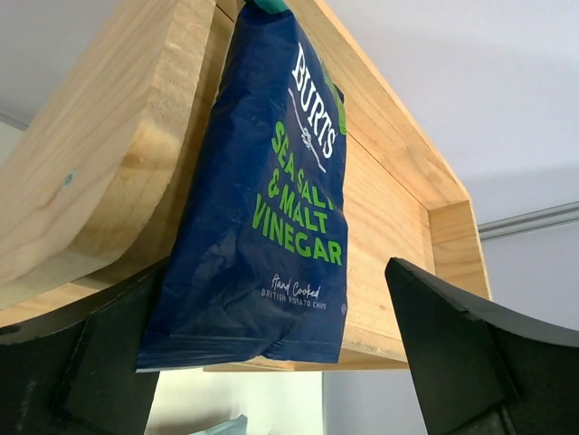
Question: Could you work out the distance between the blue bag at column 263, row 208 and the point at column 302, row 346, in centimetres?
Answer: about 7.5 centimetres

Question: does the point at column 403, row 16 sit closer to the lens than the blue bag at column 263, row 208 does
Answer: no

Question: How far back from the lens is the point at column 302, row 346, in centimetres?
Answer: about 17.2 centimetres

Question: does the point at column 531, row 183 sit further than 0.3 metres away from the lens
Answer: yes

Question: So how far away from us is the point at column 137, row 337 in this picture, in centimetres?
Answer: about 10.5 centimetres

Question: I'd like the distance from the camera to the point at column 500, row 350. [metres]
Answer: about 0.071 metres

